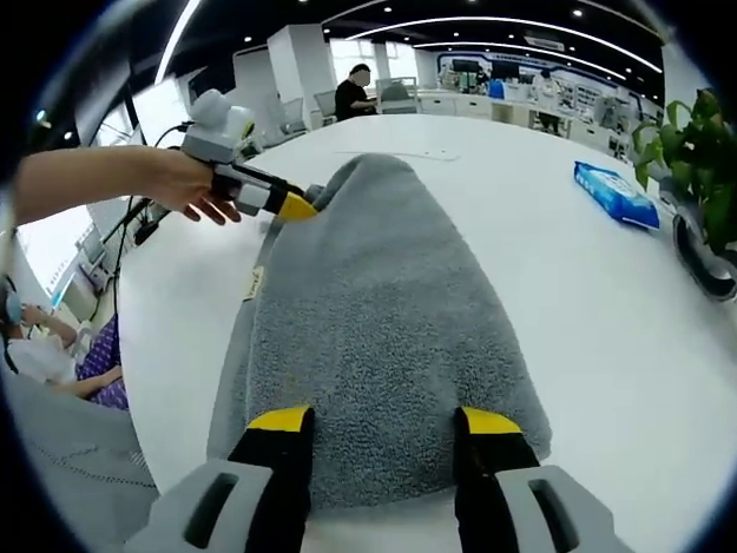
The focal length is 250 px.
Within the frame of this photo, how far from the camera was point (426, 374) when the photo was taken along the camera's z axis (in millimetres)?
111

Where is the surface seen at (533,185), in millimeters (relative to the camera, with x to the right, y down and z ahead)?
(239, -139, 290)

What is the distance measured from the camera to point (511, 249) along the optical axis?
0.198 m

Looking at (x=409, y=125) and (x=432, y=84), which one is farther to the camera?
(x=432, y=84)

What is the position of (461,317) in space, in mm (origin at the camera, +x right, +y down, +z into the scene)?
(53, 23, 133)

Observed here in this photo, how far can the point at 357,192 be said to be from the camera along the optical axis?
0.244 m

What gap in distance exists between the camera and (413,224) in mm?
203

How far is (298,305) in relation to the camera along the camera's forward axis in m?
0.159

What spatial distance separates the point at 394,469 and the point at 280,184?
1.008 feet

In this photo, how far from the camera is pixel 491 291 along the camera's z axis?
0.474 feet

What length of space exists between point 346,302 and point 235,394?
92mm

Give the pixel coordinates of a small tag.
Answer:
(258, 283)

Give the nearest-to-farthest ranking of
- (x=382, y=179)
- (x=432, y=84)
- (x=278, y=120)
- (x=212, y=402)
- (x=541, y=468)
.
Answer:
(x=541, y=468), (x=212, y=402), (x=382, y=179), (x=278, y=120), (x=432, y=84)

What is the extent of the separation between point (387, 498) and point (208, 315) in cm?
21.7

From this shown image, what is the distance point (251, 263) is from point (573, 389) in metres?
0.303

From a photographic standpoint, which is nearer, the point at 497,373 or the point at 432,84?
the point at 497,373

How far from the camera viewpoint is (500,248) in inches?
7.93

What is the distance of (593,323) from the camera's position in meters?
0.126
